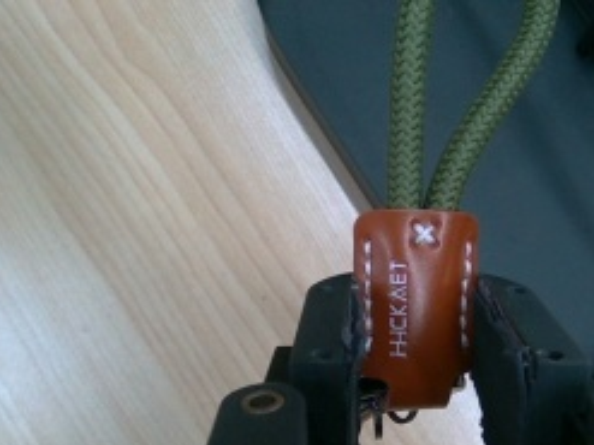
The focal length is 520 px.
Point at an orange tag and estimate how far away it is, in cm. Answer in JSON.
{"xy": [417, 246], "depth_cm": 9.9}
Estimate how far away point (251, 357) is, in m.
0.252
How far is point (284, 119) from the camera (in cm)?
26.3
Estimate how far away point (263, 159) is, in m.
0.261
